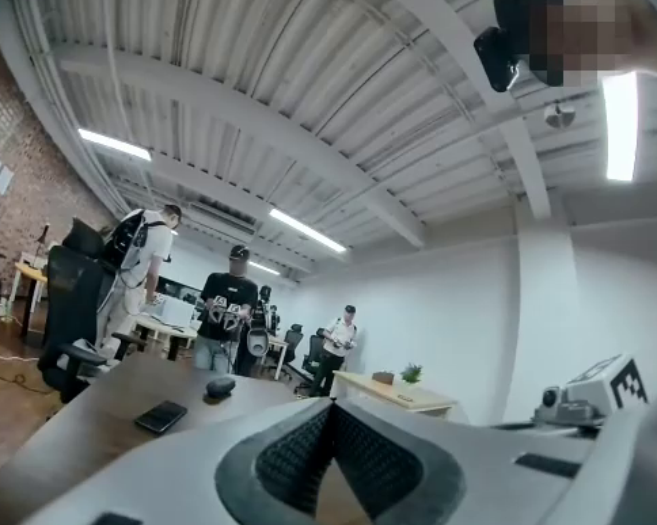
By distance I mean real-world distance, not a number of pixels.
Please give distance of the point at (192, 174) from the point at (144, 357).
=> 3.18 meters
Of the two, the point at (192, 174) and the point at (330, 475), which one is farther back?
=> the point at (192, 174)
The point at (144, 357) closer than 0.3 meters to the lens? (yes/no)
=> no
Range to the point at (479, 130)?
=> 1.17 meters
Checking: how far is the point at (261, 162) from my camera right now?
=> 2.60 meters
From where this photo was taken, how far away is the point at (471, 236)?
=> 2.28 meters
